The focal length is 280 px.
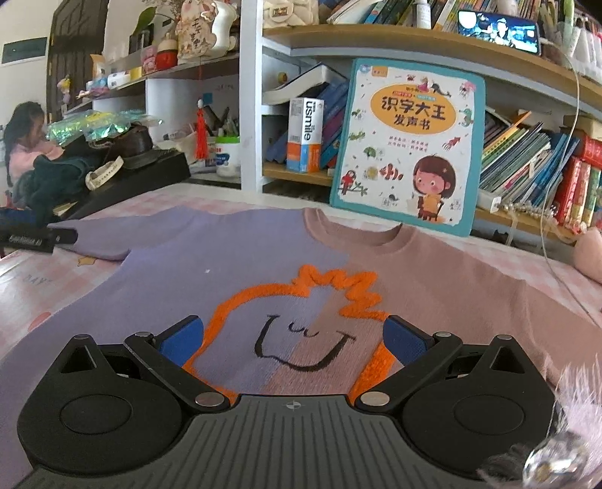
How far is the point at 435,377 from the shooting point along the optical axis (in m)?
0.064

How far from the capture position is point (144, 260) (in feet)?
0.906

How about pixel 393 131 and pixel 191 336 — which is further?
pixel 393 131

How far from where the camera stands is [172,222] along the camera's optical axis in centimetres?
35.6

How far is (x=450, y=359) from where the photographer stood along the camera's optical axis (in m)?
0.069

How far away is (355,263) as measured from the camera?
284mm

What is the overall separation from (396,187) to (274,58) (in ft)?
1.302

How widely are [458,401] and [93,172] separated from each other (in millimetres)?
700

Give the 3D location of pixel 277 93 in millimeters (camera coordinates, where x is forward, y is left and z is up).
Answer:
(481, 29, 304)

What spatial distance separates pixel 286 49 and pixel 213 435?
0.657 m

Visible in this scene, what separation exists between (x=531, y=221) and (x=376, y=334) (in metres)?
0.403

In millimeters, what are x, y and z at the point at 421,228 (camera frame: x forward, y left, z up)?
(405, -201, 36)

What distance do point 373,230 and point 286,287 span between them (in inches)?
7.84

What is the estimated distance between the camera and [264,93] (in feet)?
1.601

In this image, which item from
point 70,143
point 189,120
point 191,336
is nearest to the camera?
point 191,336

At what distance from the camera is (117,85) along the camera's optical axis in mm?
698

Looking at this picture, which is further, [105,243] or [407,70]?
[407,70]

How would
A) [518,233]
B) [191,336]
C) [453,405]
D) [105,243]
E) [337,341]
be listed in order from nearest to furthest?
1. [453,405]
2. [191,336]
3. [337,341]
4. [105,243]
5. [518,233]

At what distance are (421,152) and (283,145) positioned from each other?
280 mm

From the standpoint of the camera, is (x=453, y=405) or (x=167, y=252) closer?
(x=453, y=405)

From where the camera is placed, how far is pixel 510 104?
1.309ft

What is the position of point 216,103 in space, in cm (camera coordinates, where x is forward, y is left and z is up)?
(83.3, 25.4, 49.7)

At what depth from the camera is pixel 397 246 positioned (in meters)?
0.307
